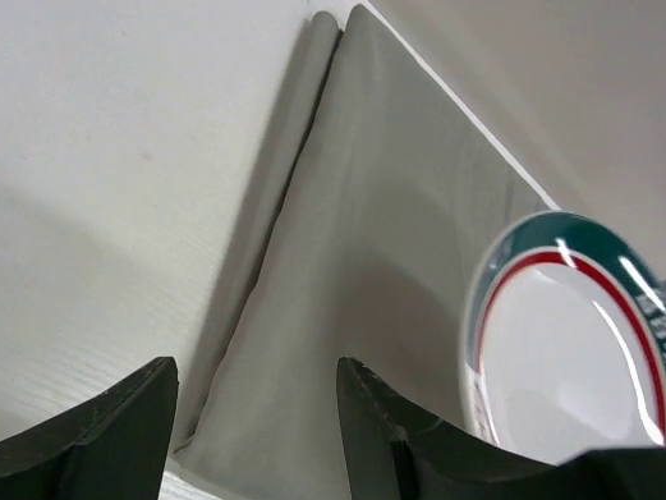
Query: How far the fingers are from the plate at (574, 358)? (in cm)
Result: 23.1 centimeters
